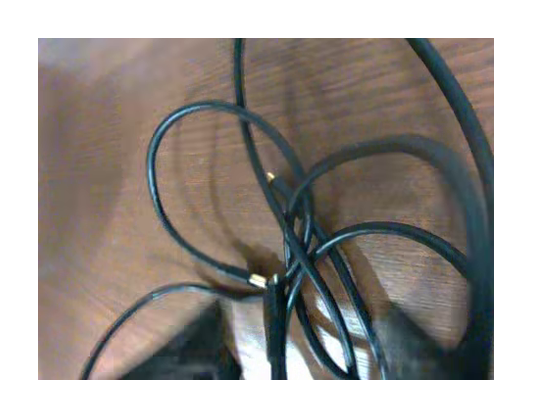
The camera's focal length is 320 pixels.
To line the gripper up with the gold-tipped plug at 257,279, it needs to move 0.033 metres left.
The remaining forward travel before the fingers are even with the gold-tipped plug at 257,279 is 0.098 metres.
